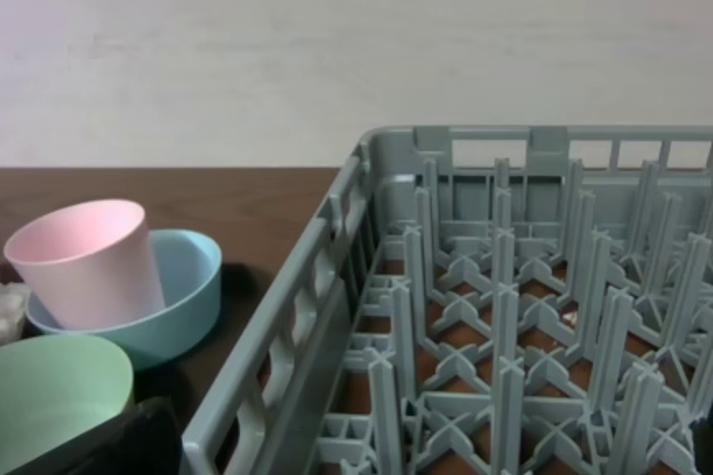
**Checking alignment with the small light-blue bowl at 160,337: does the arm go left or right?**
Pretty sure it's left.

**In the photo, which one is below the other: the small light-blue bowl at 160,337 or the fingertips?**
The fingertips appear below the small light-blue bowl at 160,337 in the photo.

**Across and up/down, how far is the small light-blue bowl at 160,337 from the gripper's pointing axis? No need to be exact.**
Move the gripper 17 cm left and 12 cm down.

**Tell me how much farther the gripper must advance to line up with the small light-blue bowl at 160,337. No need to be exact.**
Around 21 cm forward.

